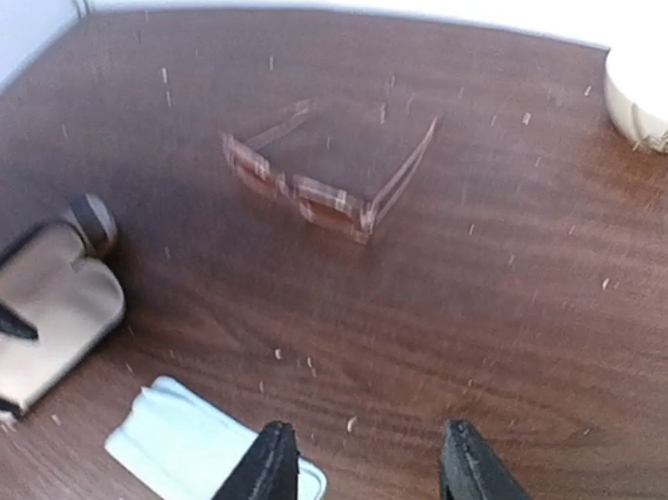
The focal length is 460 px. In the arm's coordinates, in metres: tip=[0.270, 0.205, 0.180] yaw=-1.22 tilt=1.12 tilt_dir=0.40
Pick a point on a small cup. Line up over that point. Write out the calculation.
Small cup: at (665, 100)
Where the gripper would land: (399, 488)
Error right in the picture ≈ 0.247 m
Error up in the picture ≈ 0.250 m
Picture right, in the arm's axes = (cos(yaw), sin(yaw)) = (cos(-1.22), sin(-1.22)) = (0.344, -0.939)
Picture up, in the arm's axes = (-sin(yaw), cos(yaw)) = (0.939, 0.344)
Move = error right × picture right + error up × picture up = 0.247 × (0.344, -0.939) + 0.250 × (0.939, 0.344) = (0.320, -0.146) m
Target = tip + move = (0.270, 0.205) + (0.320, -0.146) = (0.590, 0.059) m
Distance to move = √(0.320² + (-0.146)²) = 0.352 m
Lined up to begin with (within 0.02 m)? 0.352 ≥ 0.02, so no
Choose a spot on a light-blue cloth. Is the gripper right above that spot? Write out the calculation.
Light-blue cloth: at (175, 442)
Where the gripper would land: (399, 488)
Error right in the picture ≈ -0.141 m
Error up in the picture ≈ 0.023 m
Picture right, in the arm's axes = (cos(yaw), sin(yaw)) = (cos(-1.22), sin(-1.22)) = (0.344, -0.939)
Picture up, in the arm's axes = (-sin(yaw), cos(yaw)) = (0.939, 0.344)
Move = error right × picture right + error up × picture up = -0.141 × (0.344, -0.939) + 0.023 × (0.939, 0.344) = (-0.027, 0.140) m
Target = tip + move = (0.270, 0.205) + (-0.027, 0.140) = (0.243, 0.345) m
Distance to move = √((-0.027)² + 0.140²) = 0.143 m
Lined up (within 0.02 m)? 0.143 ≥ 0.02, so no
